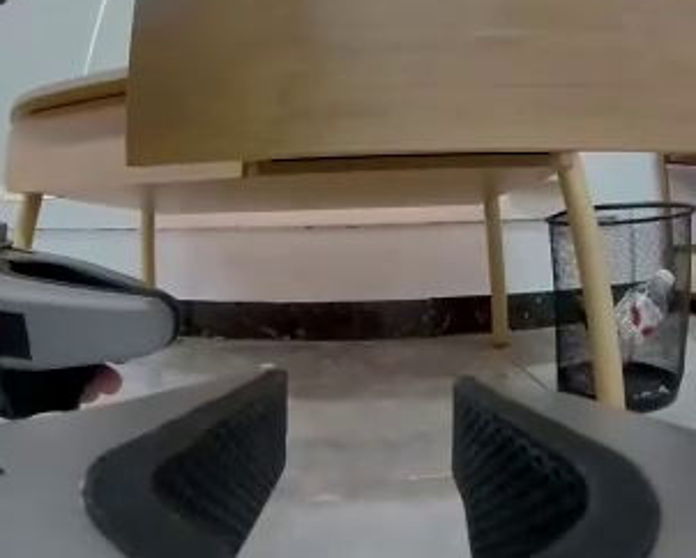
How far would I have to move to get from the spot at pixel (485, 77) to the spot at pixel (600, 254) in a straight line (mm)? 325 millimeters
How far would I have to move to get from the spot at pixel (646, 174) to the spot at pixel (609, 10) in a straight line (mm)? 1022 millimeters
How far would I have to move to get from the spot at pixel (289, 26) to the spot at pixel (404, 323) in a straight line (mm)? 807 millimeters
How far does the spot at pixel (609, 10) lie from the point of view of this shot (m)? 0.13 meters
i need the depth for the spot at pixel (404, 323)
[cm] 90 centimeters
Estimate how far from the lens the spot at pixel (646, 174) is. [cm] 81 centimeters
